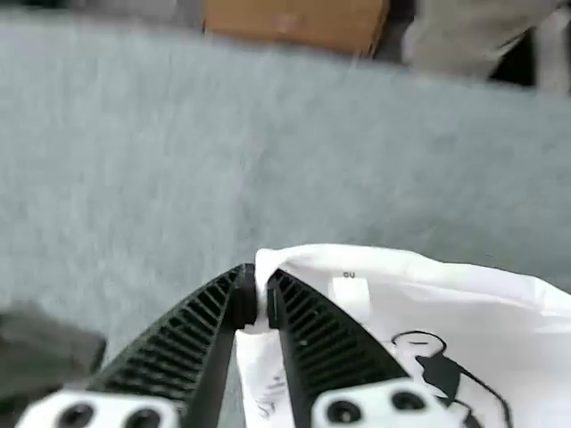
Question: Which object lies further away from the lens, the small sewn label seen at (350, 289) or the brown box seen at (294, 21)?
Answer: brown box

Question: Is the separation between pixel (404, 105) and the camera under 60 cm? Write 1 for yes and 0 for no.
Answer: 1

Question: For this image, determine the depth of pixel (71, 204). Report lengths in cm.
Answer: 38.4

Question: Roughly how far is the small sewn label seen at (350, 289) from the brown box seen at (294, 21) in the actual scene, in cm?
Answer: 102.3

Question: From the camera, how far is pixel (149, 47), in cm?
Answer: 44.2

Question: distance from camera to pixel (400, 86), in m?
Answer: 0.392

